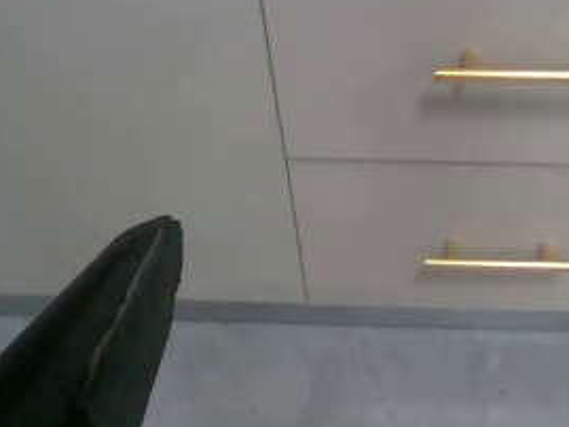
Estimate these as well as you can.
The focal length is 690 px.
What is the true 3D distance from pixel [282, 267] to pixel [204, 366]? around 0.150 metres
Quick one: depth of pixel [204, 366]? around 0.816 metres
Which is further off, pixel [375, 43] or pixel [267, 174]? pixel [267, 174]
Compare the depth of pixel [269, 17] and pixel [299, 269]; which is closer to the camera? pixel [269, 17]
